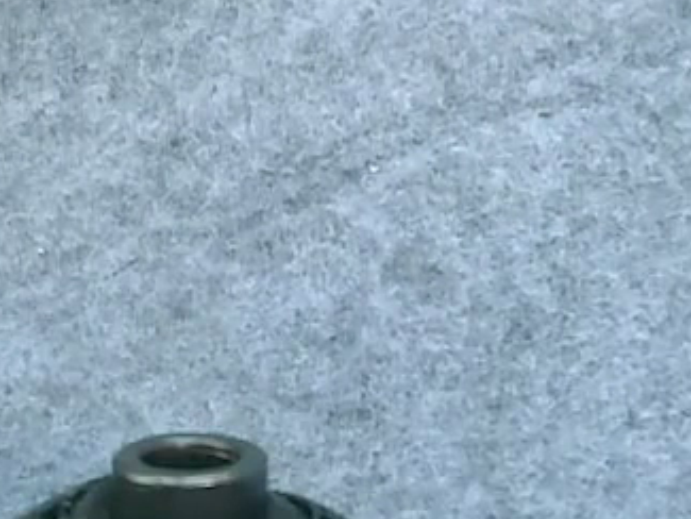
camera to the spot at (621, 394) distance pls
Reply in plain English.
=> The depth of the spot at (621, 394) is 16 cm.
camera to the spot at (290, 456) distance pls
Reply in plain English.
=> The depth of the spot at (290, 456) is 17 cm.
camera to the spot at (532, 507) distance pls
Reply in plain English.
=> The depth of the spot at (532, 507) is 16 cm.
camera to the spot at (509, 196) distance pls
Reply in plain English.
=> The depth of the spot at (509, 196) is 18 cm.
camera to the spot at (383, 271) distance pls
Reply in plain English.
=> The depth of the spot at (383, 271) is 18 cm.
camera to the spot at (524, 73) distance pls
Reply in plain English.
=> The depth of the spot at (524, 73) is 19 cm.
